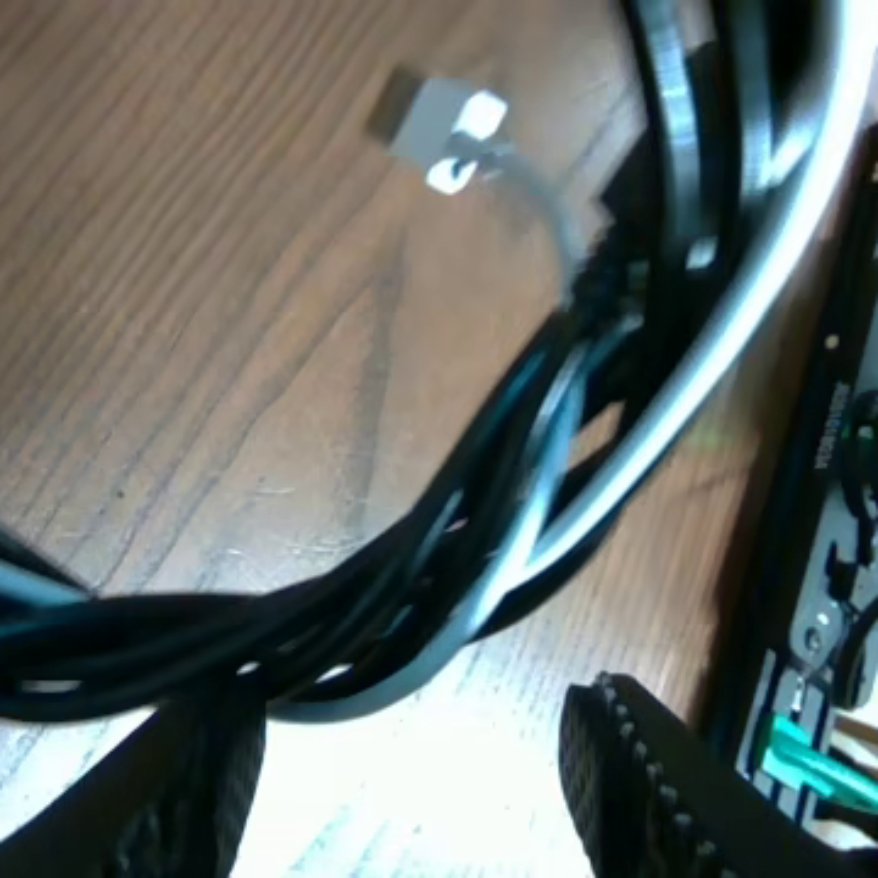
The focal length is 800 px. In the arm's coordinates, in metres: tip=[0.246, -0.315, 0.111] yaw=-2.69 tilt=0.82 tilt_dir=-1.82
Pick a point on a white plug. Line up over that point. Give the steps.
White plug: at (437, 113)
Where the gripper would land: (135, 632)
Error right in the image ≈ 0.083 m
Error up in the image ≈ 0.160 m
Image right, in the arm's axes = (cos(yaw), sin(yaw)) = (cos(-2.69), sin(-2.69)) = (-0.900, -0.436)
Image up, in the arm's axes = (-sin(yaw), cos(yaw)) = (0.436, -0.900)
Move = error right × image right + error up × image up = 0.083 × (-0.900, -0.436) + 0.160 × (0.436, -0.900) = (-0.005, -0.180) m
New position = tip + move = (0.246, -0.315) + (-0.005, -0.180) = (0.241, -0.495) m
Distance to move = √((-0.005)² + (-0.180)²) = 0.180 m
Lined up to begin with (within 0.02 m)? 0.180 ≥ 0.02, so no
